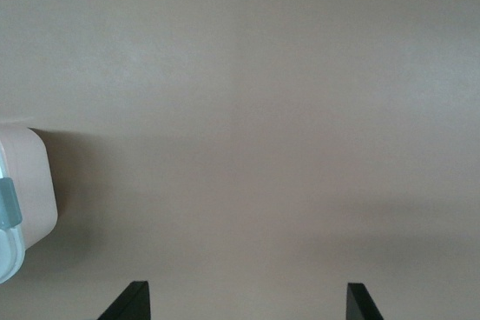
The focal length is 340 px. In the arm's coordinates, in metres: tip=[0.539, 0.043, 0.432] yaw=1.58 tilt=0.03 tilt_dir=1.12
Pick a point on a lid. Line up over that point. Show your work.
Lid: at (8, 236)
Going straight down, the gripper lands at: (259, 171)
Gap right in the image ≈ -0.337 m
Gap up in the image ≈ -0.062 m
Image right, in the arm's axes = (cos(yaw), sin(yaw)) = (cos(1.58), sin(1.58)) = (-0.009, 1.000)
Image up, in the arm's axes = (-sin(yaw), cos(yaw)) = (-1.000, -0.009)
Move = gap right · image right + gap up · image up = -0.337 · (-0.009, 1.000) + (-0.062) · (-1.000, -0.009) = (0.065, -0.336) m
Goal = tip + move = (0.539, 0.043) + (0.065, -0.336) = (0.604, -0.293) m
Distance to move = √(0.065² + (-0.336)²) = 0.342 m
Lined up before moving (within 0.02 m)? 0.342 ≥ 0.02, so no
